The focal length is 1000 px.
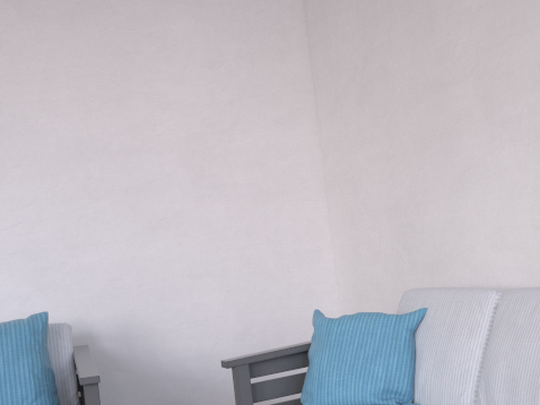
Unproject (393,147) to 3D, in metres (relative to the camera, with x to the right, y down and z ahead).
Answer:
(0.49, -0.22, 3.96)

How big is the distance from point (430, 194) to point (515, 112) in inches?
25.8

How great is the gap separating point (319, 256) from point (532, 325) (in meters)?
2.02

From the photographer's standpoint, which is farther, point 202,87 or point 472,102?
point 202,87

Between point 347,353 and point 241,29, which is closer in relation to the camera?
point 347,353

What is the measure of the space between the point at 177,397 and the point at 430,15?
78.6 inches

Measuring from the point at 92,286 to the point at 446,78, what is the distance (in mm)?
1806

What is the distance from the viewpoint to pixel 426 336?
10.7 ft

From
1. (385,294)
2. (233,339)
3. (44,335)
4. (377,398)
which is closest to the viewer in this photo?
(377,398)

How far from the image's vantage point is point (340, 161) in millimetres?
4493

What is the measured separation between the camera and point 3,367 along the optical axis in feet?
12.2

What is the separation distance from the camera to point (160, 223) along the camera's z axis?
4.45 meters

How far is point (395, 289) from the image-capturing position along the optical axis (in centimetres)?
406

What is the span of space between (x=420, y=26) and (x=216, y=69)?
123cm

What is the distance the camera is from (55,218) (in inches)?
170

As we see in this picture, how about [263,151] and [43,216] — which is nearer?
[43,216]

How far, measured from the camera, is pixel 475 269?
136 inches

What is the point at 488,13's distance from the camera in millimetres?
3206

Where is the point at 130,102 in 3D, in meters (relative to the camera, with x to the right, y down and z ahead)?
(-0.62, -0.45, 4.45)

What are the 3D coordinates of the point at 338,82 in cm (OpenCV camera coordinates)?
(30, -53, 443)

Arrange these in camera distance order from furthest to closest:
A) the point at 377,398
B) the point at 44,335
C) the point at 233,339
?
the point at 233,339 → the point at 44,335 → the point at 377,398

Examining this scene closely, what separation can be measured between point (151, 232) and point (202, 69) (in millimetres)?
782

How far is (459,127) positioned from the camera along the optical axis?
3453mm
